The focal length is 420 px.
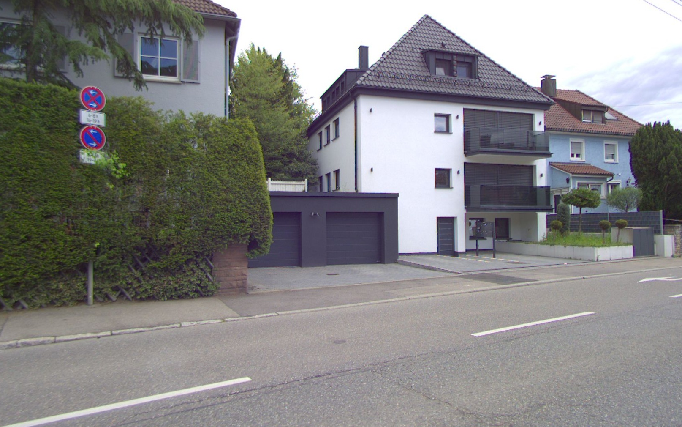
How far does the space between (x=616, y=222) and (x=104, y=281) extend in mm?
20036

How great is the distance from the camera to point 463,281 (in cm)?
1064

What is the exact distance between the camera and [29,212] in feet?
21.0

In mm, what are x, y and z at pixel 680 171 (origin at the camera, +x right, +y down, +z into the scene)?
(19314, -2280, 24743)

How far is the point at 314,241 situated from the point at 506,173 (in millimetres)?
11907

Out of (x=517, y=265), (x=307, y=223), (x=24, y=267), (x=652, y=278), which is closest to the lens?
(x=24, y=267)

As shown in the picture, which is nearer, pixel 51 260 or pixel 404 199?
pixel 51 260

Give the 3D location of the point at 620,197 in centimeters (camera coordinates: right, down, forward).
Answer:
(1614, -90, 2493)

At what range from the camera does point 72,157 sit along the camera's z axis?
6519mm

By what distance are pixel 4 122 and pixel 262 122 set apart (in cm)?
1615

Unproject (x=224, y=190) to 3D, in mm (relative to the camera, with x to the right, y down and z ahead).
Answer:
(-2343, -442, 8231)

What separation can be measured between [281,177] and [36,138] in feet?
50.2

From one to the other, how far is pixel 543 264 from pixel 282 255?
30.0 ft

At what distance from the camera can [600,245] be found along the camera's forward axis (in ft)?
57.9

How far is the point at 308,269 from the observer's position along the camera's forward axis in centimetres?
1411

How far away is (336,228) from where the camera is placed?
16.4 meters

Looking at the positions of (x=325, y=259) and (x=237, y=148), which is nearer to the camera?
(x=237, y=148)

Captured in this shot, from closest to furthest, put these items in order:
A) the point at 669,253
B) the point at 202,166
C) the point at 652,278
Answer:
the point at 202,166 → the point at 652,278 → the point at 669,253

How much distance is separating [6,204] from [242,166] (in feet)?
13.2

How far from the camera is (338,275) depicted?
12.0 m

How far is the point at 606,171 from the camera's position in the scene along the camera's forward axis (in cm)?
2845

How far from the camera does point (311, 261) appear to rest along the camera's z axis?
15757 millimetres

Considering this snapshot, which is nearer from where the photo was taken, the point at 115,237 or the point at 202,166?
the point at 115,237
